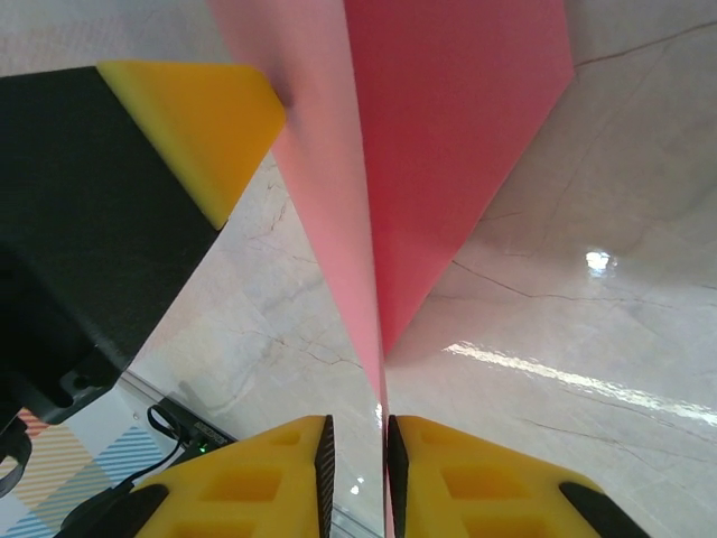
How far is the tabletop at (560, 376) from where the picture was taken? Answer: The depth is 12.2 cm.
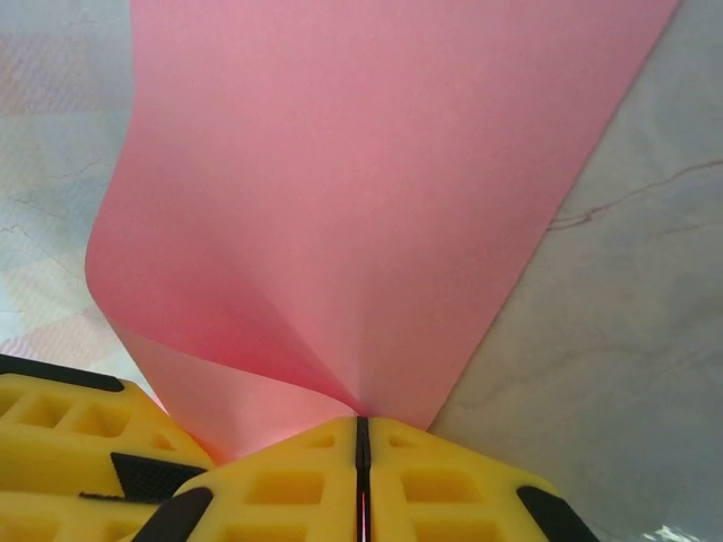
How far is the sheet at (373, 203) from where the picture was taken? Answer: The depth is 7.4 cm.
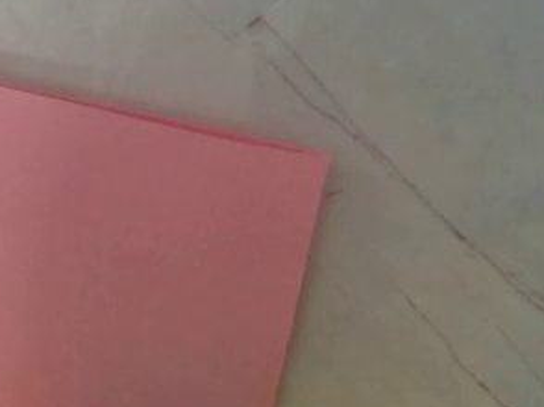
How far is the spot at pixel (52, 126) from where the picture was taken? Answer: The depth is 8.1 cm.
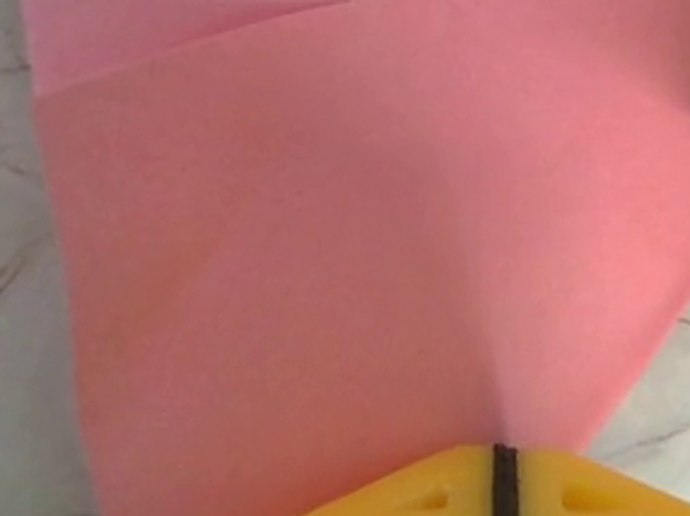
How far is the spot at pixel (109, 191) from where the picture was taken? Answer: The depth is 7.7 cm.
